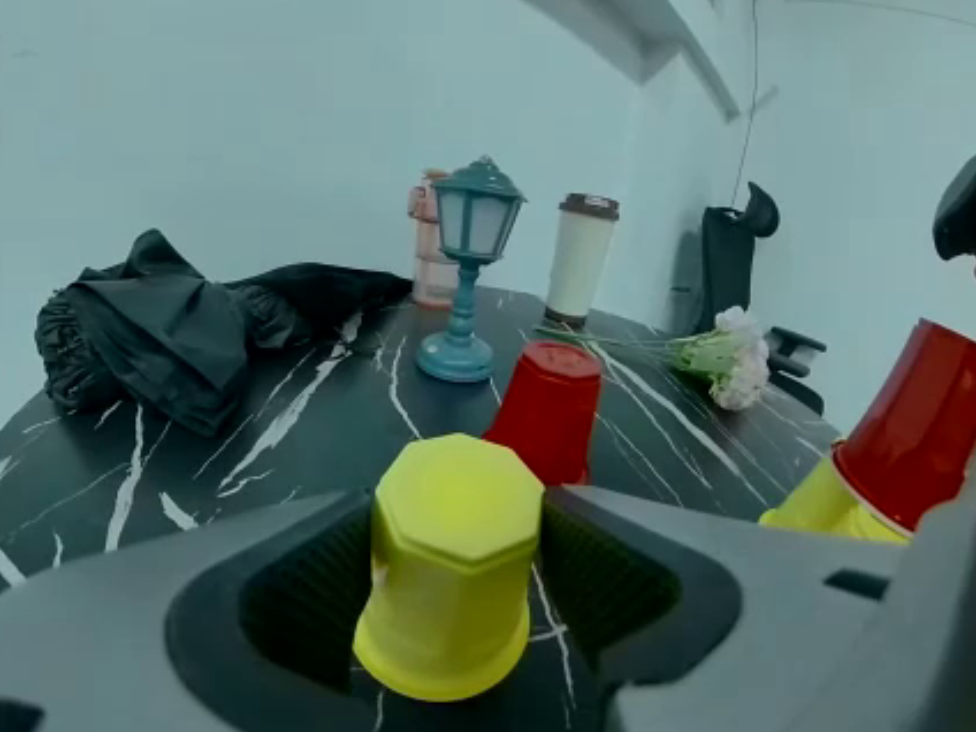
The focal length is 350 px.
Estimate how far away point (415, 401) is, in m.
0.267
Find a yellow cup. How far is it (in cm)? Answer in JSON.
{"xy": [456, 507], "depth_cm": 10.0}
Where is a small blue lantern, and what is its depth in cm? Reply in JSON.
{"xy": [477, 196], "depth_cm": 25.4}
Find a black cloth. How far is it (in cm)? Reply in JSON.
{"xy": [150, 330], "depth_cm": 17.2}
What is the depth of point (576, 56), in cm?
69.1
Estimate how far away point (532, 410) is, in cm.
18.1
